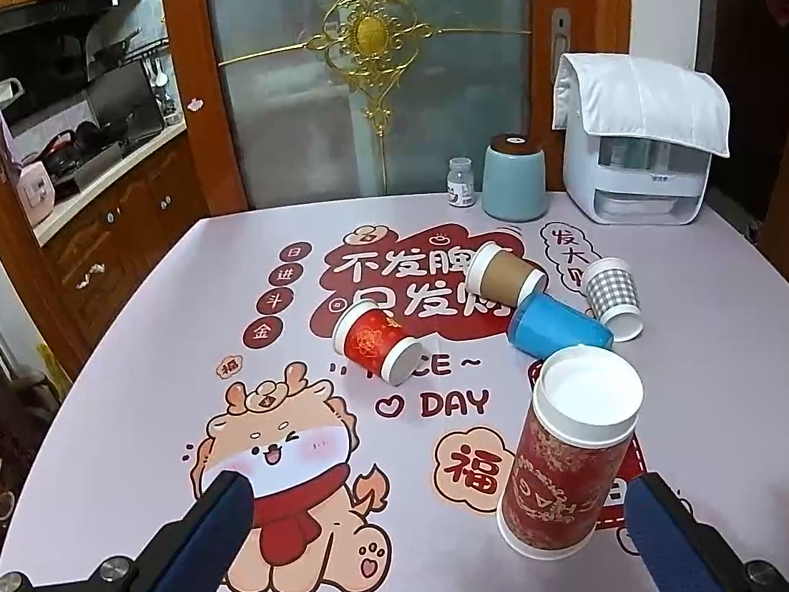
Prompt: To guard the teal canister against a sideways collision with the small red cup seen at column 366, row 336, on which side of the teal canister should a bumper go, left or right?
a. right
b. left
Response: b.

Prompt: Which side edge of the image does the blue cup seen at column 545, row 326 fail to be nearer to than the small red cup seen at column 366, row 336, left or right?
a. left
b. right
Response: a.

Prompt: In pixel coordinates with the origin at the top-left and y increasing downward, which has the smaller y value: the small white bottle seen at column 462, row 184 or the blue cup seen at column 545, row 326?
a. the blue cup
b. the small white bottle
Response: b.

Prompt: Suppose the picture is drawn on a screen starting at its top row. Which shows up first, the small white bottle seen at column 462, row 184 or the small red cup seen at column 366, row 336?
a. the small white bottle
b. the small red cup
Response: a.

